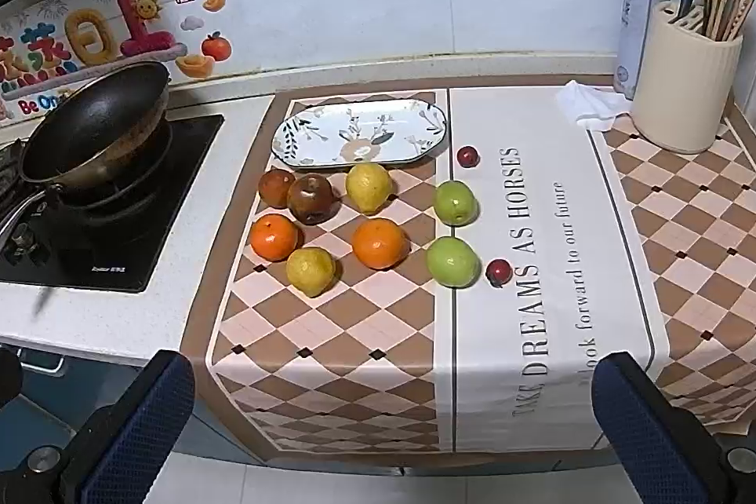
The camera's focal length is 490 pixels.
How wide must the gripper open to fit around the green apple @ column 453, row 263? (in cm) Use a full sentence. The true width of the green apple @ column 453, row 263 is 6.6 cm.
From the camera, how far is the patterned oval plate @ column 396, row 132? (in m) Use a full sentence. In this image, the depth of the patterned oval plate @ column 396, row 132 is roughly 0.756 m.
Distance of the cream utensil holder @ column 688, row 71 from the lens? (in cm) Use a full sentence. In this image, the depth of the cream utensil holder @ column 688, row 71 is roughly 57.0 cm.
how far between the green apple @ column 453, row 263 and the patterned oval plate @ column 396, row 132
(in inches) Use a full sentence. The straight-line distance between the green apple @ column 453, row 263 and the patterned oval plate @ column 396, row 132 is 11.4 in.
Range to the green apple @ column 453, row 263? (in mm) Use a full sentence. In this image, the depth of the green apple @ column 453, row 263 is roughly 541 mm.
